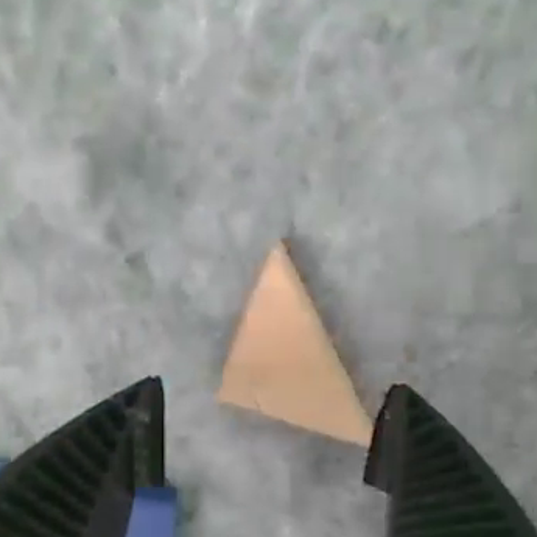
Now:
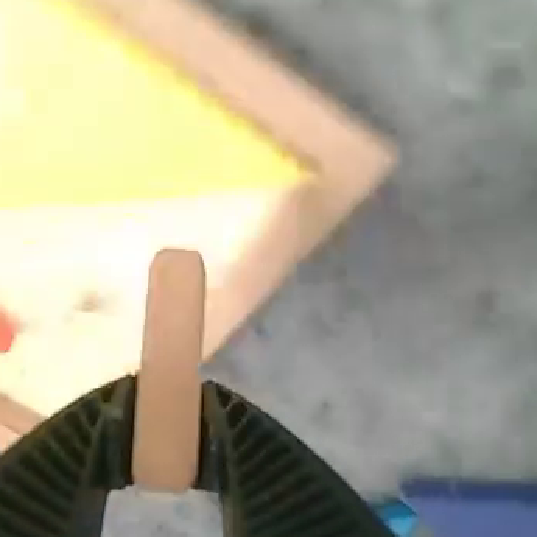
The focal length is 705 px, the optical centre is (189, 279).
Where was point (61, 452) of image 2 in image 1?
on the gripper
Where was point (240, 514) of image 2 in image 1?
on the gripper
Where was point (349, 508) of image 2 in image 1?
on the gripper
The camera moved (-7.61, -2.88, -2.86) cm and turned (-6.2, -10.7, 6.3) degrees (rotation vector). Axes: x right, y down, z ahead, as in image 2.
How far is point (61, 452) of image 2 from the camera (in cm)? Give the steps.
Same point in image 1: it moves with the camera, so can't triangulate
Estimated depth ≈ 10.5 cm
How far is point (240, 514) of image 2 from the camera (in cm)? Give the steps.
Same point in image 1: it moves with the camera, so can't triangulate
Estimated depth ≈ 9.4 cm
